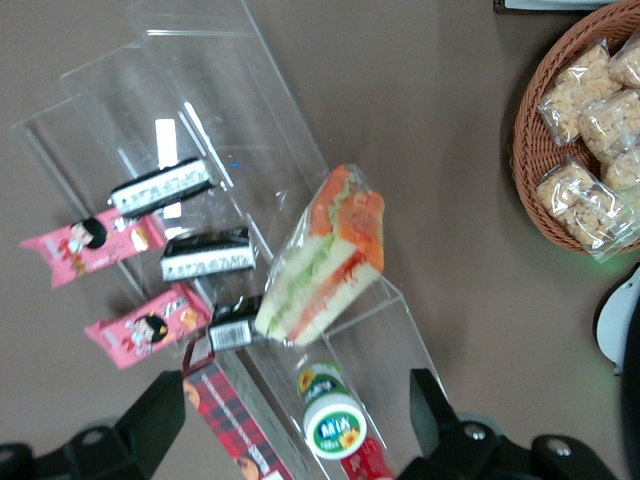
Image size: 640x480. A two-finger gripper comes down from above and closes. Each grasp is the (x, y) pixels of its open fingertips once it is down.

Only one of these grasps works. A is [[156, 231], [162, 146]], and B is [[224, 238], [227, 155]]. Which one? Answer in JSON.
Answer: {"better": "A", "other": "slips"}

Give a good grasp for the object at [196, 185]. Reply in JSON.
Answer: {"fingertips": [[157, 156], [184, 213]]}

